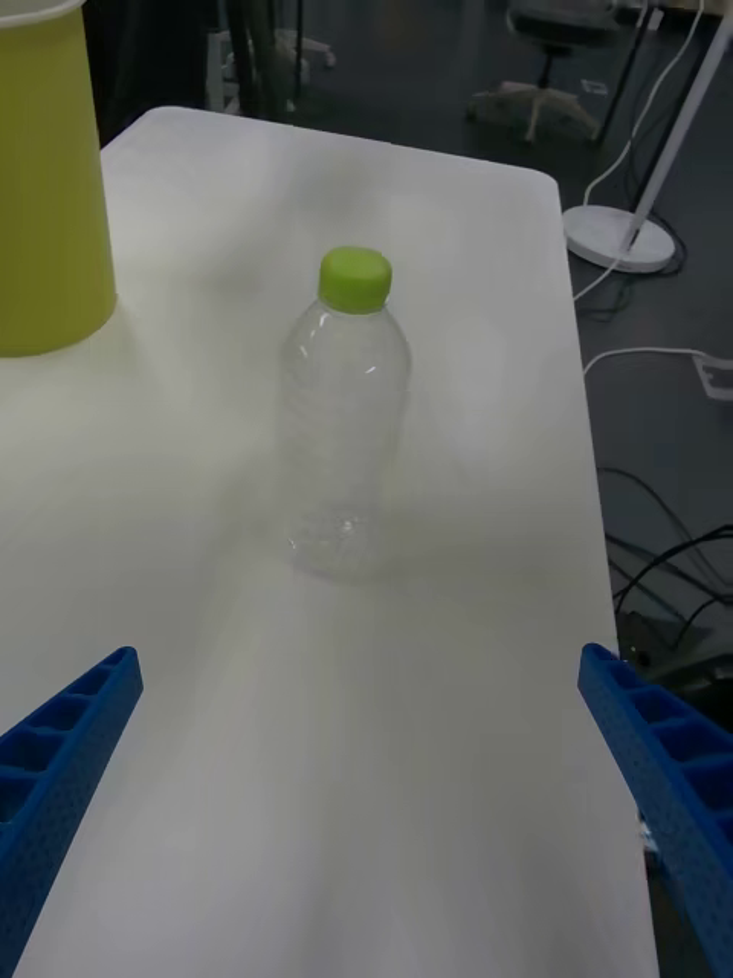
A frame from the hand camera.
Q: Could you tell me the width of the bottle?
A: 6.2 centimeters
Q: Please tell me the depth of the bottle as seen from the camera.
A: 28.9 centimeters
